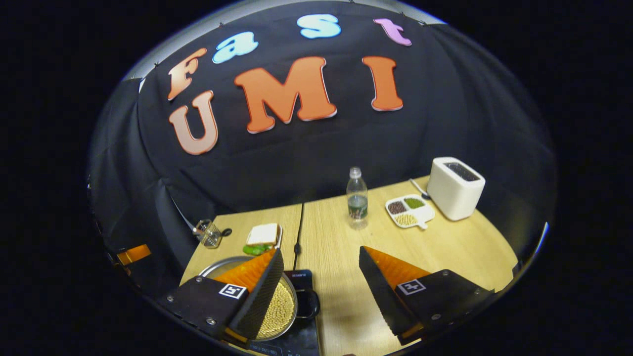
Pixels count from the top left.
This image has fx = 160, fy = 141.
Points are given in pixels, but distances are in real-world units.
spatial distance point (223, 170) to point (420, 124): 0.864 meters
spatial distance point (279, 193) to point (330, 218): 0.286 meters
spatial distance point (422, 240) to point (349, 80): 0.611 meters
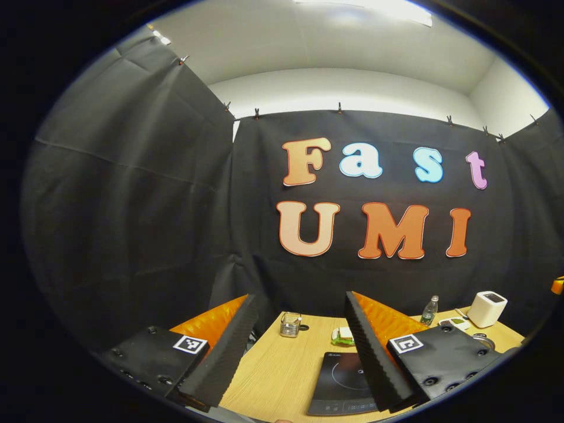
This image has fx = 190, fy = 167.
spatial distance point (319, 174) to point (359, 324): 0.805 meters
spatial distance point (200, 144) to point (359, 271): 0.974 meters
spatial distance point (383, 143) to point (409, 183): 0.252 meters
